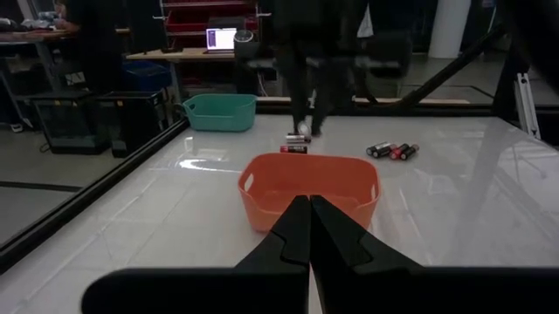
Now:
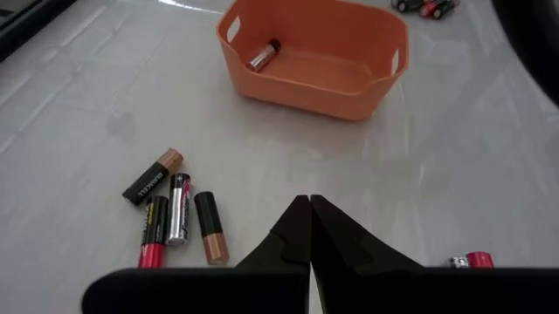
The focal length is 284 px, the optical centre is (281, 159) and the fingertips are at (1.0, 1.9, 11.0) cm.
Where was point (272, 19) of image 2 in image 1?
[278, 173]
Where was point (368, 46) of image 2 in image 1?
[352, 183]
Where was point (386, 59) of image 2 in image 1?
[367, 191]
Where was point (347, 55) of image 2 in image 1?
[337, 191]
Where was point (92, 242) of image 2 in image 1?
out of view
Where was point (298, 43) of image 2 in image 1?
[299, 187]
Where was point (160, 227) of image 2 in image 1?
out of view
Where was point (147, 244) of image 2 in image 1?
out of view
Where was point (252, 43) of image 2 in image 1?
[264, 190]
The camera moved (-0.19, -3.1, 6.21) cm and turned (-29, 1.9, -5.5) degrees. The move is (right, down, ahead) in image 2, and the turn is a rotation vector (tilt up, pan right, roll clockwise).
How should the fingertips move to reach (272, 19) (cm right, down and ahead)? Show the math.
Match in image 1: (278, 173)
Lens distortion: small
Without the rotation = (278, 173) rotated by (29, -1.9, 5.5) degrees = (274, 19)
Shift in x = 274 - 272 = 2 px, too small to triangulate
Depth ≈ 27.9 cm
Right of the camera = (x - centre x) × depth / focal length = (272 - 281) × 27.9 / 284 = -0.9 cm
Down from the camera = (y - centre y) × depth / focal length = (19 - 159) × 27.9 / 284 = -13.8 cm
From the fingertips = (right, down, depth) - fingertips = (-0.9, -13.8, 27.9) - (1.0, 1.9, 11.0) = (-1.9, -15.7, 16.9) cm
Between the fingers? no
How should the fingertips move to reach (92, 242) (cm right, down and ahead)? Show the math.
Match in image 1: out of view, so can't triangulate
Depth ≈ 18.1 cm
Right of the camera ≈ -12.2 cm
Down from the camera ≈ 5.3 cm
From the fingertips = (right, down, depth) - fingertips = (-12.2, 5.3, 18.1) - (1.0, 1.9, 11.0) = (-13.2, 3.4, 7.1) cm
Between the fingers? no
